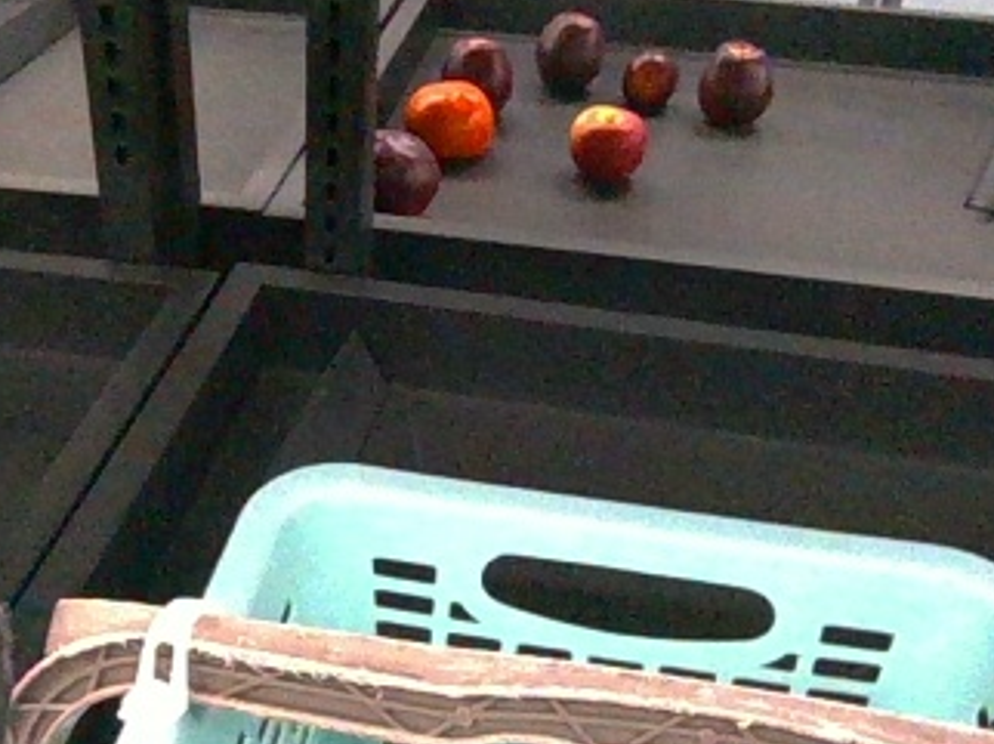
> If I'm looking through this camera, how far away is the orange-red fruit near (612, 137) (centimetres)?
119 cm or so.
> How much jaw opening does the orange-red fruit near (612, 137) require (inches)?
roughly 3 in
